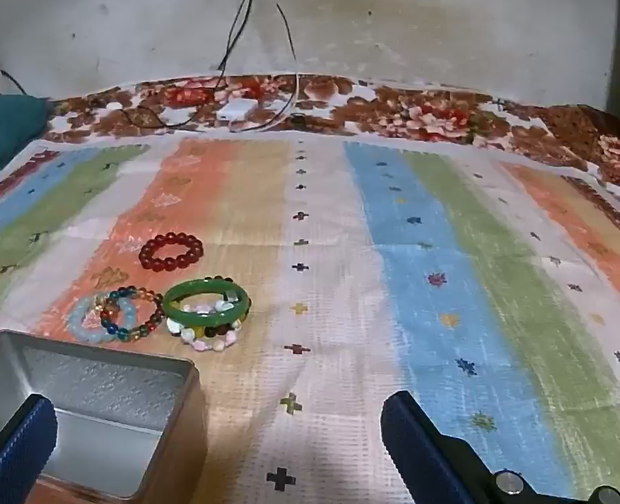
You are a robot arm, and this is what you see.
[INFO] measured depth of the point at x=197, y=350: 299mm
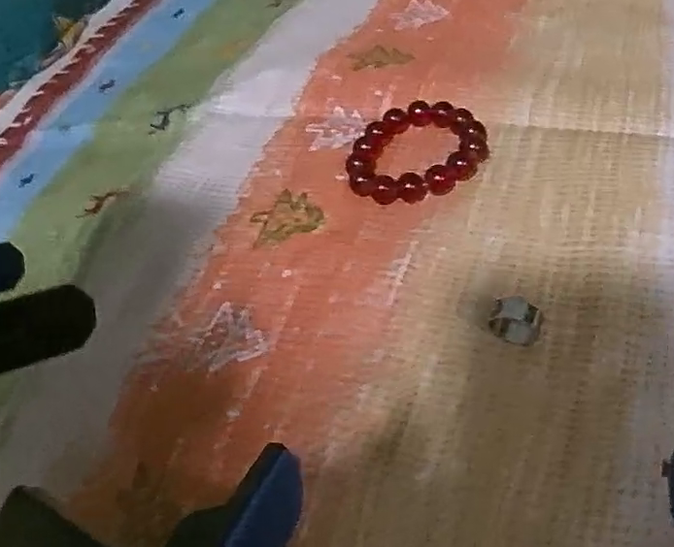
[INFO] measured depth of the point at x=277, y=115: 355mm
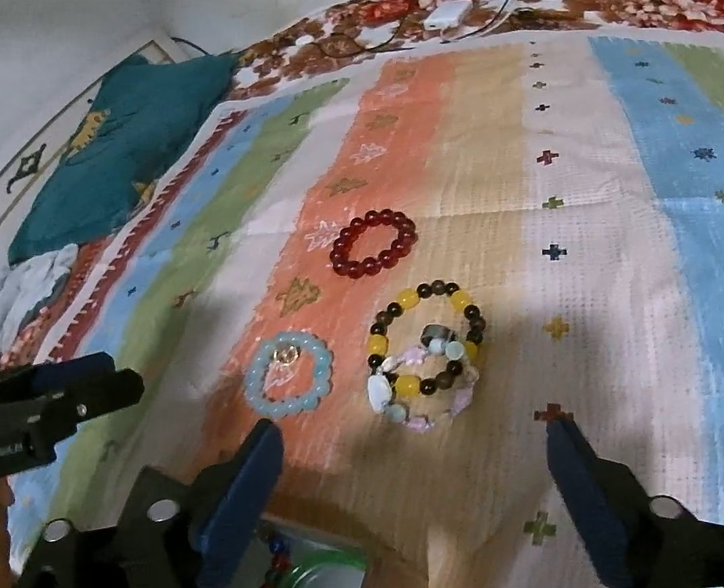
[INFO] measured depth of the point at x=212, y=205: 509mm
